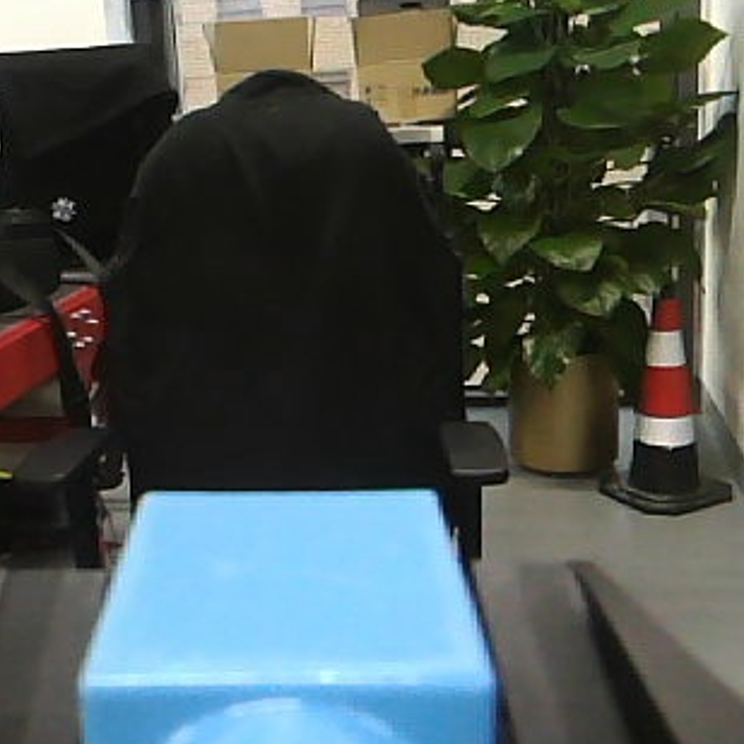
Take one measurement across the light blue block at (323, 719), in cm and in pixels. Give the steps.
Physical span ≈ 2.9 cm
Edges: (80, 719), (499, 719)
Span in the image = 499 - 80 = 419 px
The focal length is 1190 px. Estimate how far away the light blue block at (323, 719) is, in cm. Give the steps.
Depth = focal length * physical span / span in the image = 1190 * 2.9 / 419 = 8.2 cm
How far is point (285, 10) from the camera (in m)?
3.21
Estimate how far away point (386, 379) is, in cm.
172.2
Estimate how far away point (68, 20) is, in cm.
321.2
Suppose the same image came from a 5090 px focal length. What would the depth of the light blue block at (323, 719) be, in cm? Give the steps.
Depth = focal length * physical span / span in the image = 5090 * 2.9 / 419 = 35.2 cm
